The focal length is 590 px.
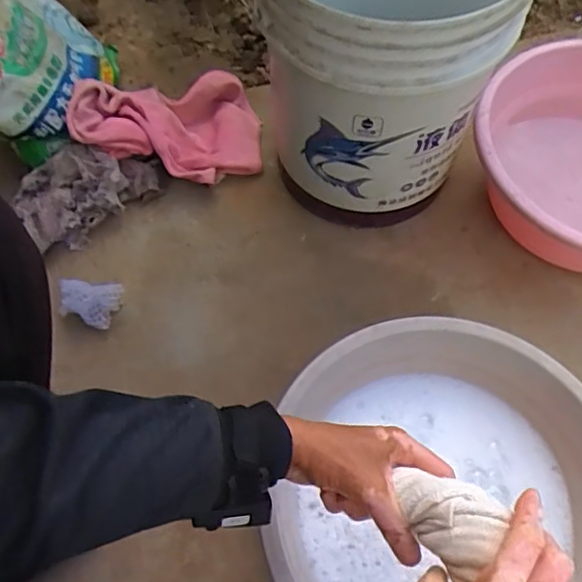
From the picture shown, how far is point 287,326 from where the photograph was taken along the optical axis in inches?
32.29

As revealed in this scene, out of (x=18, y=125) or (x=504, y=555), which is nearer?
(x=504, y=555)

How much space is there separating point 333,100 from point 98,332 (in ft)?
1.440

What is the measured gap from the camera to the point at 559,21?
1.140 meters

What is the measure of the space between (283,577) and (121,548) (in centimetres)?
22.9

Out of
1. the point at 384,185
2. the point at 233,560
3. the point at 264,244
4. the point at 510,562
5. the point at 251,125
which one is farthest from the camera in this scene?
the point at 251,125

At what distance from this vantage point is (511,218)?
0.841 metres

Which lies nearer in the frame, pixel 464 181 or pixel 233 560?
pixel 233 560

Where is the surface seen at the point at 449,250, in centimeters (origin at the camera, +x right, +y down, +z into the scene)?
(23.1, -5.9, 86.6)

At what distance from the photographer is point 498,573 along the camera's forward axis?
404mm

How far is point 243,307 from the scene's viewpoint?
83.6 centimetres

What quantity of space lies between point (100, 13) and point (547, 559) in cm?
123.6

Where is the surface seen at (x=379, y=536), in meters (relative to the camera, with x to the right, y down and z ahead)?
(0.096, 0.267, 0.644)

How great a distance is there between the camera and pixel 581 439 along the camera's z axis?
641 mm

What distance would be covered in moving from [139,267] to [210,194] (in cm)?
16.1

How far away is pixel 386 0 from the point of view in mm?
966

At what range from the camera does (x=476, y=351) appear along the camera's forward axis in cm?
66.8

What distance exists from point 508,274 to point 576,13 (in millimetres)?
642

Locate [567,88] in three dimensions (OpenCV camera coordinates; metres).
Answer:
(0.417, -0.306, 0.895)

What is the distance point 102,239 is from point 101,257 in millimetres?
31

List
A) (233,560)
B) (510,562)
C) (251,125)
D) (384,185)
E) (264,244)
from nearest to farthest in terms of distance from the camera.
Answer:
1. (510,562)
2. (233,560)
3. (384,185)
4. (264,244)
5. (251,125)

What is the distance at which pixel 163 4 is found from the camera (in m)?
1.247

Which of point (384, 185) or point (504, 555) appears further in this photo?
point (384, 185)
